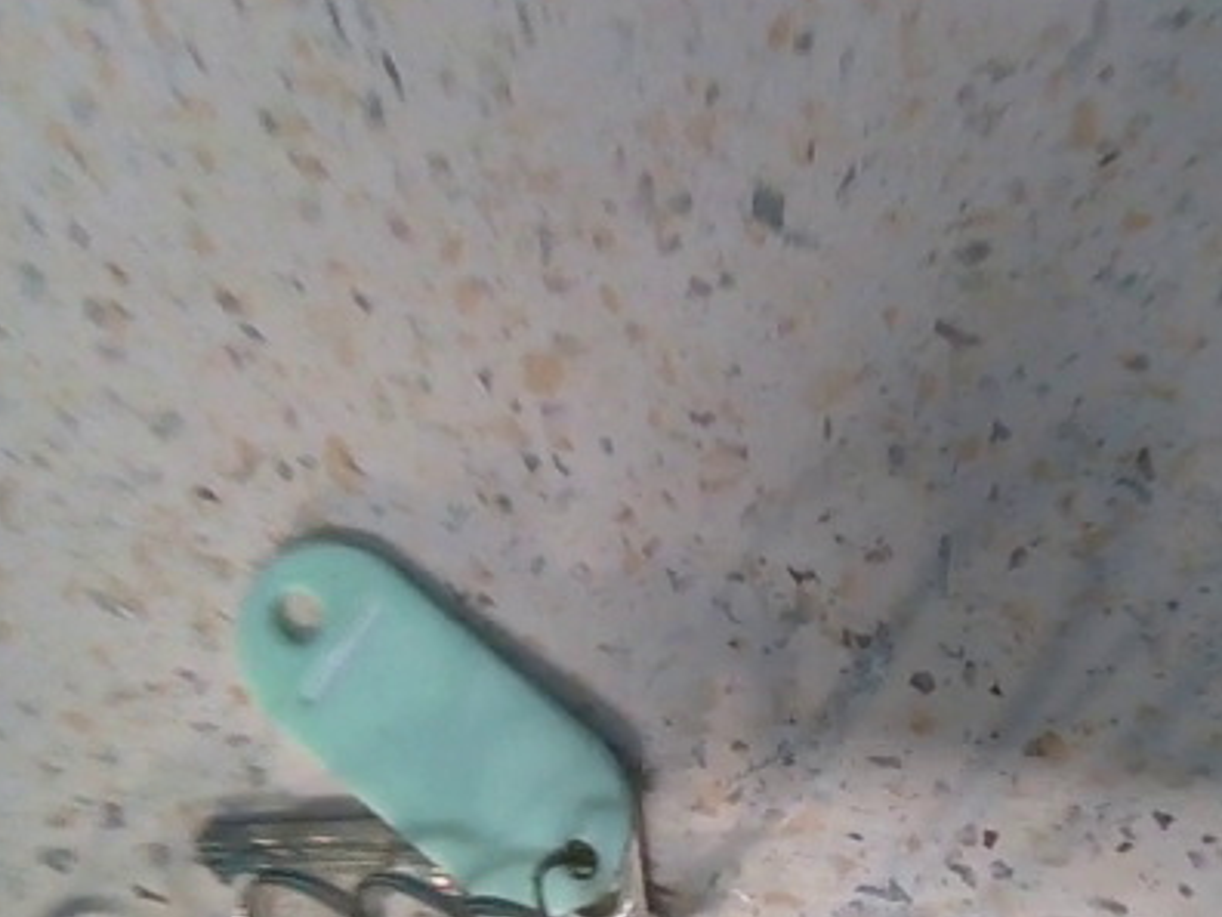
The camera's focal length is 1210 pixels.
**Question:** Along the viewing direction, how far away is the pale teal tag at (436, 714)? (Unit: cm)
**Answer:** 13 cm

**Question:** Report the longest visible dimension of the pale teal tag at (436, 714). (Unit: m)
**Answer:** 0.05 m

